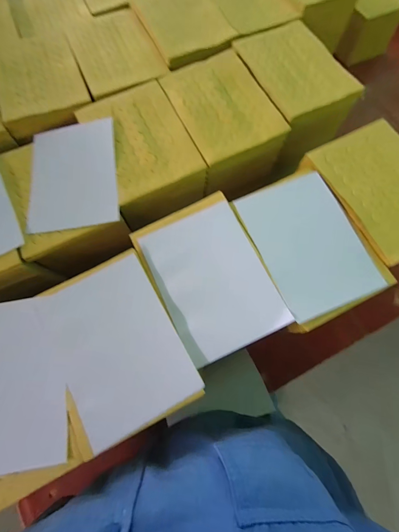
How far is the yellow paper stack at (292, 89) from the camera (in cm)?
41.0
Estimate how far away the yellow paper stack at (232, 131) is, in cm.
40.1
